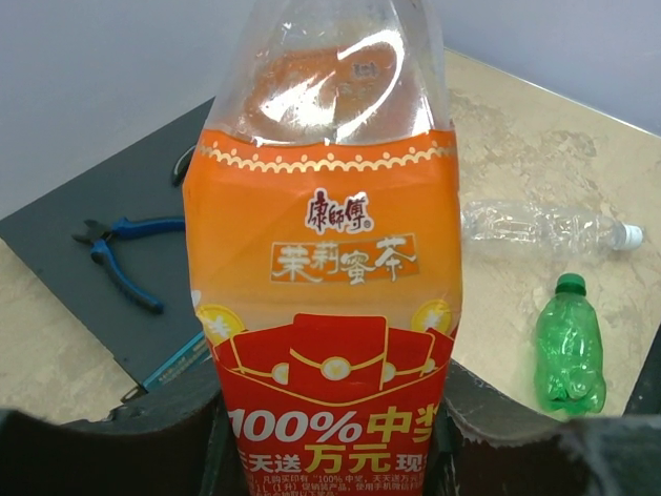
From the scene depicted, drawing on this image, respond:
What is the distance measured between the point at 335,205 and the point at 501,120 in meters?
0.711

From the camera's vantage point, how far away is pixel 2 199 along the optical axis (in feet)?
1.919

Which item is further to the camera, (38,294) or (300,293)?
(38,294)

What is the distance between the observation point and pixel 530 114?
70.9cm

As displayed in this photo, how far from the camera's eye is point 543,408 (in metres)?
0.419

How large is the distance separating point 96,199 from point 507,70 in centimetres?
70.3

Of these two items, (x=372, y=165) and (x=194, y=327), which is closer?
(x=372, y=165)

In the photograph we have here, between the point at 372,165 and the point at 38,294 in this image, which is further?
the point at 38,294

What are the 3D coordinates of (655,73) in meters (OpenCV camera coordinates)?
(0.502, -0.271, 0.657)

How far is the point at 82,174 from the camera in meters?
0.580

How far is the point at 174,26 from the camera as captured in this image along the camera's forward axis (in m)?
0.621

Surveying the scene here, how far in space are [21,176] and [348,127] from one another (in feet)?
2.103

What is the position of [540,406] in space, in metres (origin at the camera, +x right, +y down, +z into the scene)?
(0.206, 0.155, 0.427)

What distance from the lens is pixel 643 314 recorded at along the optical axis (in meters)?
0.487

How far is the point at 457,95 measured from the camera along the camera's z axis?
0.740 metres

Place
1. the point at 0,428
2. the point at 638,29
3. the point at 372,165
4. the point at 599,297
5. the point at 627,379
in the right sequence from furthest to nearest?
the point at 638,29 > the point at 599,297 > the point at 627,379 > the point at 372,165 > the point at 0,428

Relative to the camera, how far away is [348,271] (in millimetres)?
76

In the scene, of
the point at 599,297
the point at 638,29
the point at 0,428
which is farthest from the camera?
the point at 638,29

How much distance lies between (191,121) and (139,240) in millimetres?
206

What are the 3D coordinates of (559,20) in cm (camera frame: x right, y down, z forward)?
(37.0, -36.7, 69.9)

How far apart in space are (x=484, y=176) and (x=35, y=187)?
596mm

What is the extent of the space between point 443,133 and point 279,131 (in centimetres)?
2.9

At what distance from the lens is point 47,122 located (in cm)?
57.5
